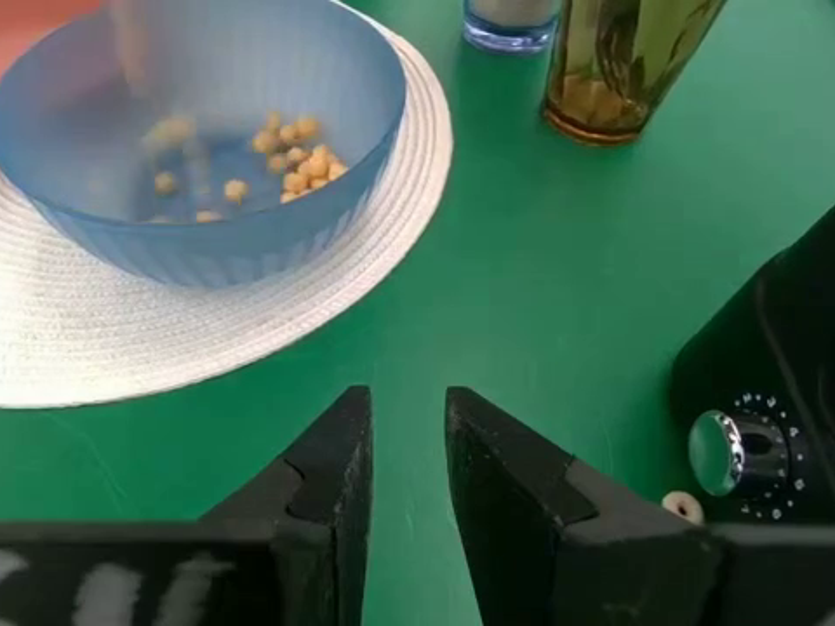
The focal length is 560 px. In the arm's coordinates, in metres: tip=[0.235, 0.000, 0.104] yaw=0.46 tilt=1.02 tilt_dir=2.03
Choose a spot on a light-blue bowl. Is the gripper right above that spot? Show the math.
Light-blue bowl: pixel (254, 58)
Where the gripper would land: (383, 559)
Gap right in the picture ≈ -0.063 m
Gap up in the picture ≈ 0.241 m
Picture right, in the arm's axes = (cos(yaw), sin(yaw)) = (cos(0.46), sin(0.46)) = (0.896, 0.444)
Picture up, in the arm's axes = (-sin(yaw), cos(yaw)) = (-0.444, 0.896)
Move = gap right × picture right + gap up × picture up = -0.063 × (0.896, 0.444) + 0.241 × (-0.444, 0.896) = (-0.163, 0.188) m
Target = tip + move = (0.235, 0.000) + (-0.163, 0.188) = (0.072, 0.188) m
Distance to move = √((-0.163)² + 0.188²) = 0.249 m
Lined up (within 0.02 m)? 0.249 ≥ 0.02, so no
